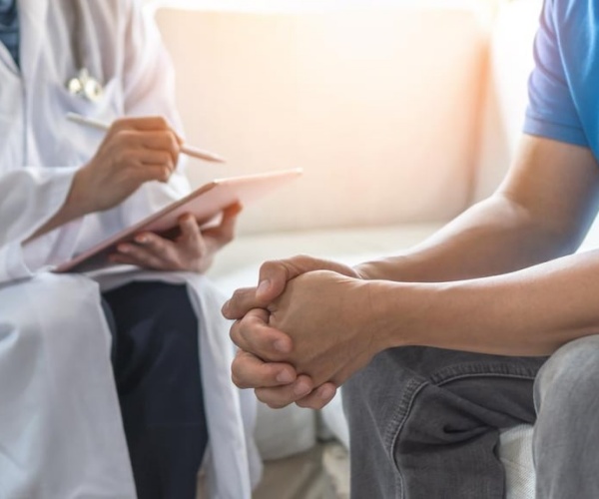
1. So how far away from us is the white pen at <183, 147> in this picture?
1.207 m.
2. So how far away from us is the tablet computer at <186, 205> in this picture?
1.107 m.
3. How far are the tablet computer at <186, 205> and the white pen at <183, 147> from each other?
0.117 m.
4. What is the longest dimension of the white pen at <183, 147>?
0.156 m.
